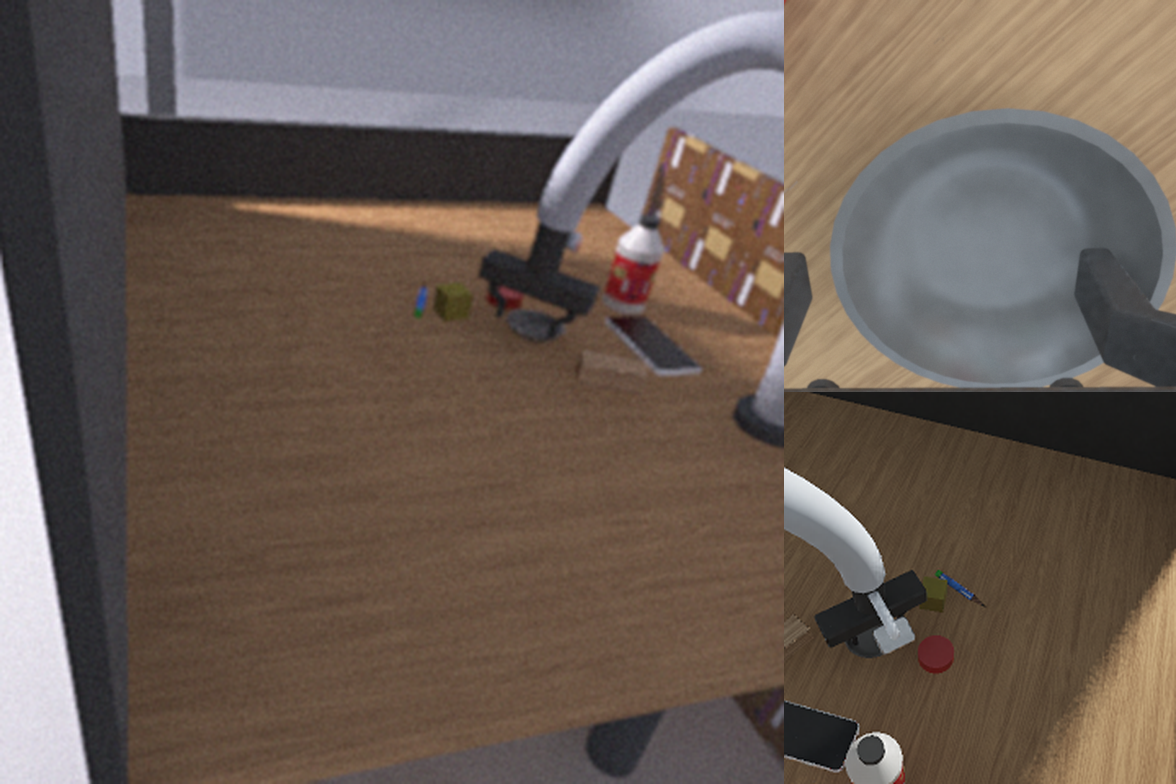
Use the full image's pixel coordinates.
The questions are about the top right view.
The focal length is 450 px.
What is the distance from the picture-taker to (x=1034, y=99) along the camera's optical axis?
11.0 centimetres

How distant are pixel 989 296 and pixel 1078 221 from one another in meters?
0.034

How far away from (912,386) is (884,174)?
0.295 feet

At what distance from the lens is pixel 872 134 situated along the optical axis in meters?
0.112

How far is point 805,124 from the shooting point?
0.110 metres

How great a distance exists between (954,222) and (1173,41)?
6.6cm

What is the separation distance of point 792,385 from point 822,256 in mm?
59

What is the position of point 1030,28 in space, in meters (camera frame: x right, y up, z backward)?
(0.011, 0.038, -0.103)

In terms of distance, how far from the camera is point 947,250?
0.124m

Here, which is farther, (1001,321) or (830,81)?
(1001,321)

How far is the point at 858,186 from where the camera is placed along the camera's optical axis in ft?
0.317

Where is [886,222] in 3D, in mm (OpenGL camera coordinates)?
(-24, -7, -115)

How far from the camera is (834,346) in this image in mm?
145

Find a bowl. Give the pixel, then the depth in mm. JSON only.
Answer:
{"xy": [995, 245], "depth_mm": 124}

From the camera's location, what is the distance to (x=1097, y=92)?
4.34 inches

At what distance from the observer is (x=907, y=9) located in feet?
0.326
